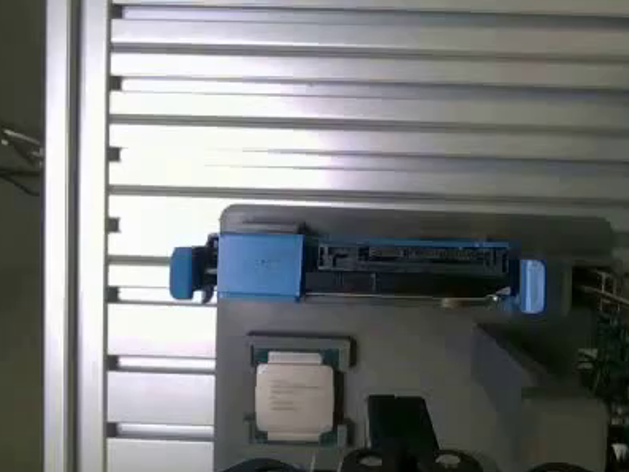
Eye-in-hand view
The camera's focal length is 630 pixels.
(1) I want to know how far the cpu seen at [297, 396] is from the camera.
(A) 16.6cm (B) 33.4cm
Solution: B
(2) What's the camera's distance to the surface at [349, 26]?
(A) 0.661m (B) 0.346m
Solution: B
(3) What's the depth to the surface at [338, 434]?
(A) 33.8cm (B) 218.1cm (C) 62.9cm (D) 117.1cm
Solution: A
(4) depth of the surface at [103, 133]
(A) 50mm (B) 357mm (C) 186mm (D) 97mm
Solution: B
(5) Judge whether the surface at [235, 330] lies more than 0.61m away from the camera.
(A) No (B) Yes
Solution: A
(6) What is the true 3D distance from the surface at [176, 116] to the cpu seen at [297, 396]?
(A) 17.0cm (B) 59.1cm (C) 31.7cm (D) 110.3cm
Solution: A
